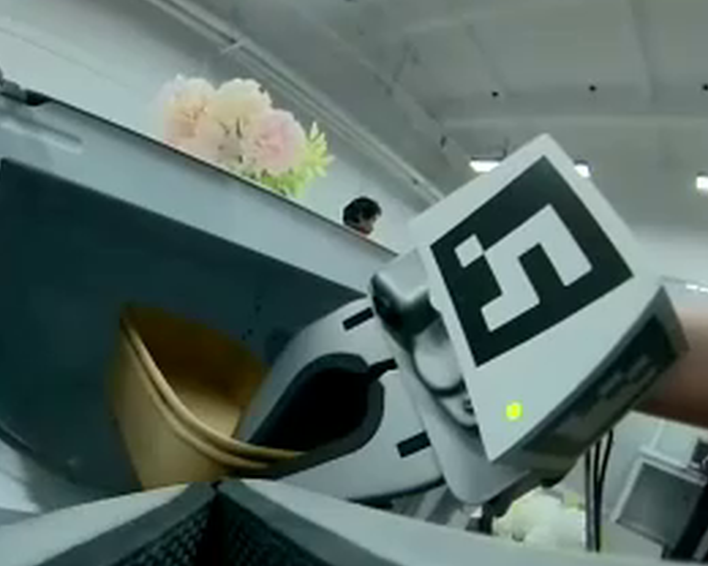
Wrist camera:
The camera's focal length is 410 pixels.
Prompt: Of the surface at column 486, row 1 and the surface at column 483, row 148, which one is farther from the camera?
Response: surface at column 483, row 148

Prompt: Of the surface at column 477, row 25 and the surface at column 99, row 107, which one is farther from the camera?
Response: surface at column 477, row 25

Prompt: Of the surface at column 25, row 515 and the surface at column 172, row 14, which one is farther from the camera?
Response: surface at column 172, row 14

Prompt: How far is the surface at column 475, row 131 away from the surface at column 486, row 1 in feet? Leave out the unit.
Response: 6.5

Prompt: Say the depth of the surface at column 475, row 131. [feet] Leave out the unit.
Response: 16.4

